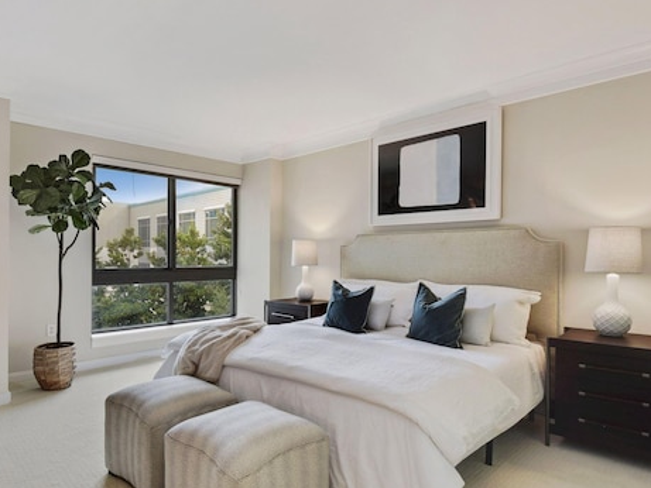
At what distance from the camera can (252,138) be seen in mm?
5054

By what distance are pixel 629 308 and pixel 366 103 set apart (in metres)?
2.59

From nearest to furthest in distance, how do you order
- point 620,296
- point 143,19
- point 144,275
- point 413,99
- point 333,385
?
1. point 333,385
2. point 143,19
3. point 620,296
4. point 413,99
5. point 144,275

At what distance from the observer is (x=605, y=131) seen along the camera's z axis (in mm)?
3300

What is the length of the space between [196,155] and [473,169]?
3274 millimetres

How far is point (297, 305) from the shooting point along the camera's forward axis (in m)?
4.49

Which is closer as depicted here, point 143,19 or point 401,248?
point 143,19

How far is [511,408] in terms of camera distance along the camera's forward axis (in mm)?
2377

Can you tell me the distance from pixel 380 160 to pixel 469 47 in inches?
63.9

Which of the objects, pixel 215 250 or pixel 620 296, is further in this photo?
pixel 215 250

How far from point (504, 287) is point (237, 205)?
3.61 meters

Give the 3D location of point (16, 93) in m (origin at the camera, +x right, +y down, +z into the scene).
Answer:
(-2.66, -1.29, 3.46)

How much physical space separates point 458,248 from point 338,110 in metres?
1.71

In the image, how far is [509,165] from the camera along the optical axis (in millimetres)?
3737

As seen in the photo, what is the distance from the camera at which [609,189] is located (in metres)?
3.27

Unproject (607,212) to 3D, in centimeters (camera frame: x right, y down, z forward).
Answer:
(200, -22, 327)

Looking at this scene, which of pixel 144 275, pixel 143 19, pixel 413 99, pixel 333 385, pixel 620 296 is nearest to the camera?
pixel 333 385

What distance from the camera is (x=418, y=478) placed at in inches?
68.3

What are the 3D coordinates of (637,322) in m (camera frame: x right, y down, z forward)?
(2.13, 0.55, 3.14)

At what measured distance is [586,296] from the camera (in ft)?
10.9

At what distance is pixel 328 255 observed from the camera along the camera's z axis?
503 cm

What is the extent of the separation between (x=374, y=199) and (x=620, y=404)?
2659mm

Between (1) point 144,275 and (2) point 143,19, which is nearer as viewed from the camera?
(2) point 143,19
